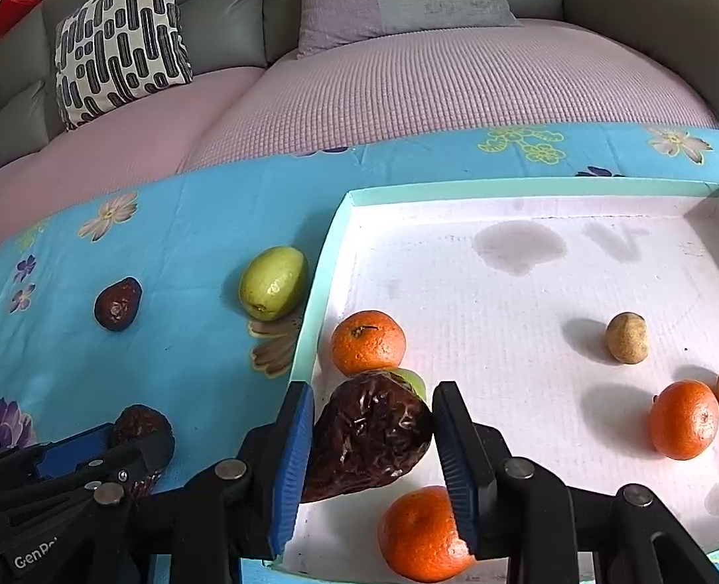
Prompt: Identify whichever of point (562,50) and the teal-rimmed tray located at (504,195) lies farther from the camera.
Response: point (562,50)

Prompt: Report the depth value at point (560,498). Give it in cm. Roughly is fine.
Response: 7 cm

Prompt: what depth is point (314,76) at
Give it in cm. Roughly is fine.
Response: 54 cm

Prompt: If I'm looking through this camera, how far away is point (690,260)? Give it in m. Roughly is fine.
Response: 0.20 m

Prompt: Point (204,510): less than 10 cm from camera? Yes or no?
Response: yes

